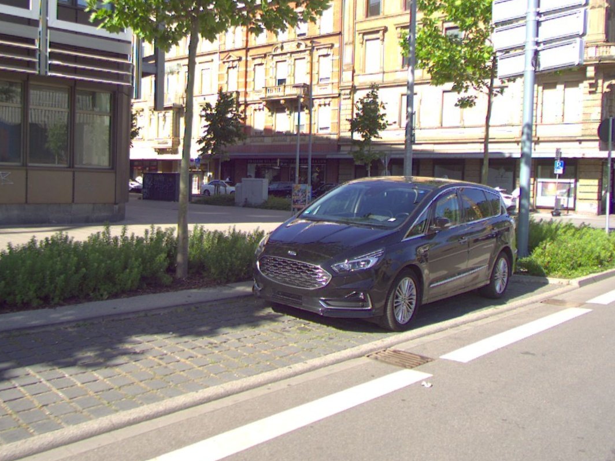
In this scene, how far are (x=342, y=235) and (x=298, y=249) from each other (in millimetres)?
500

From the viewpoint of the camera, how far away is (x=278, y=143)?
45.8m

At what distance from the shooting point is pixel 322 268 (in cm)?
630

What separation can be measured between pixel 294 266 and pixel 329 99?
38.5 m

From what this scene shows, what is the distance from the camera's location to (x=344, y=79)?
140 feet

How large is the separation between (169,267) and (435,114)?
3353 centimetres

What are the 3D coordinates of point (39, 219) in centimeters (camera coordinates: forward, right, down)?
(1370, -679, -23)

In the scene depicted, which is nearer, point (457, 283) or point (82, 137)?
point (457, 283)

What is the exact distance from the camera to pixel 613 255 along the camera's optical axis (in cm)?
1350

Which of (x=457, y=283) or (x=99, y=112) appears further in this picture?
(x=99, y=112)

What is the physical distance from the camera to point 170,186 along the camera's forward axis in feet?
110

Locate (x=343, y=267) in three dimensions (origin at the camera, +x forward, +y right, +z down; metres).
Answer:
(6.22, 0.35, 0.37)

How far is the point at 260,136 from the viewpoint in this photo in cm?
4711

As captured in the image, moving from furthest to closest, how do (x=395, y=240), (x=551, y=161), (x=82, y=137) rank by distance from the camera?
(x=551, y=161) > (x=82, y=137) > (x=395, y=240)

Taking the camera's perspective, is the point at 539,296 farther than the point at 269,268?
Yes

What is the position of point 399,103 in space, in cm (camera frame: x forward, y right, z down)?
(4083, 621, -847)

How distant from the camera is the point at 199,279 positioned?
8017mm

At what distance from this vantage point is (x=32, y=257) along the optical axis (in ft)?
20.2

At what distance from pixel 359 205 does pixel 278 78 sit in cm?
3933

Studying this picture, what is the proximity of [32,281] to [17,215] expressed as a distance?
8.49 metres

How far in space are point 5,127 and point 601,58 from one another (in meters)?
30.7

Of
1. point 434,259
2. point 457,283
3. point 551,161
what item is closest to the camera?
point 434,259

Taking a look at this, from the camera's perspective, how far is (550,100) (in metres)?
36.3
